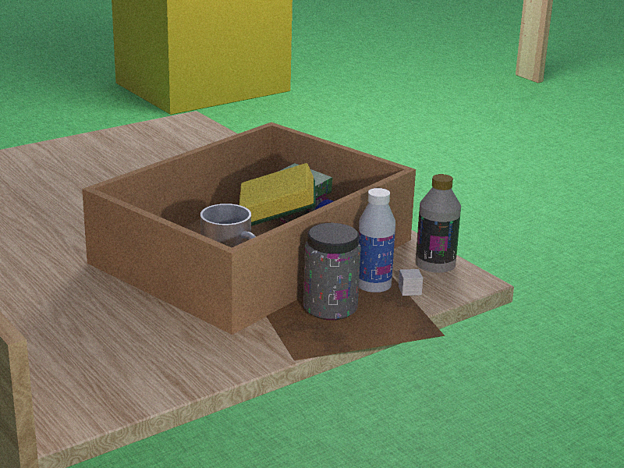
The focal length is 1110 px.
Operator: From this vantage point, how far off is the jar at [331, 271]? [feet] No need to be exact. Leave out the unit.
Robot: 5
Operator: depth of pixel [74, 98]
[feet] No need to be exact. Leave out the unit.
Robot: 14
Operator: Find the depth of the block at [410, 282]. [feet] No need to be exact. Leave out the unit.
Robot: 5
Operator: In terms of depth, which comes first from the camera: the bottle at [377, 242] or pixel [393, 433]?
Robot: bottle at [377, 242]
